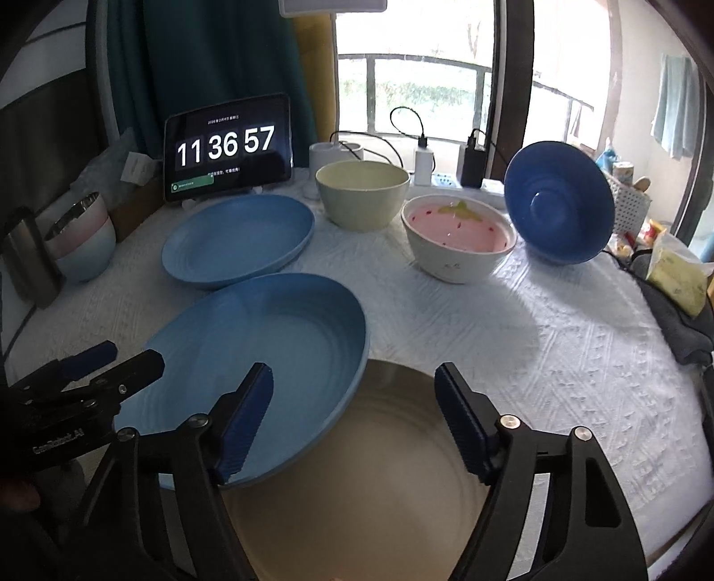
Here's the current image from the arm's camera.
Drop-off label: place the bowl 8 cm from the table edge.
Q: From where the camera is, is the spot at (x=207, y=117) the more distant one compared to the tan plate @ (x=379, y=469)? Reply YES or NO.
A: YES
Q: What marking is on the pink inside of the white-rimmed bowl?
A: It has small red spots, like the seeds of a strawberry, and a green leaf shape.
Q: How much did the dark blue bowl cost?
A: Can't tell from the photo
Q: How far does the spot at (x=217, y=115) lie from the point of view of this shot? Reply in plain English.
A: The depth is 37.6 cm.
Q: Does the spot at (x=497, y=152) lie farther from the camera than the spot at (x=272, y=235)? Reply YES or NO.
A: YES
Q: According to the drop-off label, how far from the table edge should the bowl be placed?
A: The label says 8 cm from the table edge.
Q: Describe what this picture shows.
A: Black gripper jaws reach over a table with a white cloth that holds several plates and bowls, with a digital clock display and bright windows behind them.
